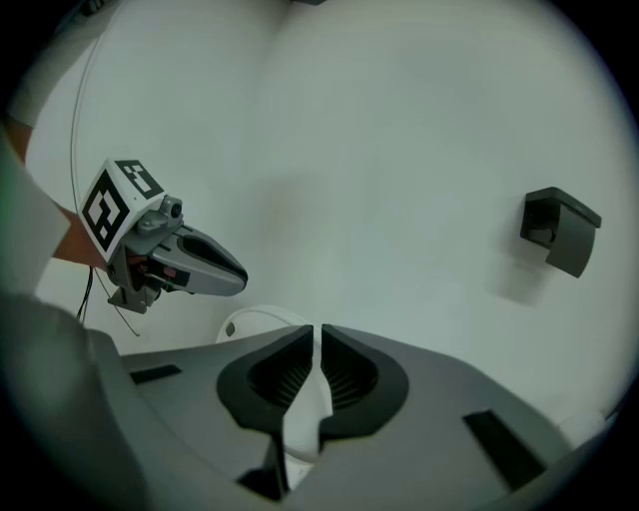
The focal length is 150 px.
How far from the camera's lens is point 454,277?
0.263 meters

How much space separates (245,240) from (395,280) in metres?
0.388

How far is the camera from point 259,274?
373 millimetres

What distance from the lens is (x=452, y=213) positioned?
255mm

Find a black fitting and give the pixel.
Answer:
(559, 231)

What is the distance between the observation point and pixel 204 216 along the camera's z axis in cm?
42.9

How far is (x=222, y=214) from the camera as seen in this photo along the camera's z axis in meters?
0.415

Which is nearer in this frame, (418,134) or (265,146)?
(418,134)

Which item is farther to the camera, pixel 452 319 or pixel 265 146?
pixel 265 146

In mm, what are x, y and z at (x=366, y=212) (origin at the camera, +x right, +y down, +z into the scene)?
(106, -86, 312)

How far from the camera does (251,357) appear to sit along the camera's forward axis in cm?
5.9

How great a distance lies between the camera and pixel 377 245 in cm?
30.4

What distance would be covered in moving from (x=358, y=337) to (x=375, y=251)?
0.804ft

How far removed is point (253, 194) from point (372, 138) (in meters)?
0.351

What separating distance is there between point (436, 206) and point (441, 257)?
114 mm

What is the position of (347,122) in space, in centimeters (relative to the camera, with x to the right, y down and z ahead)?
(8.1, -35.1, 32.9)

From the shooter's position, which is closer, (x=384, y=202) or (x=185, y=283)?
(x=185, y=283)

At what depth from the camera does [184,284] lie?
116 mm
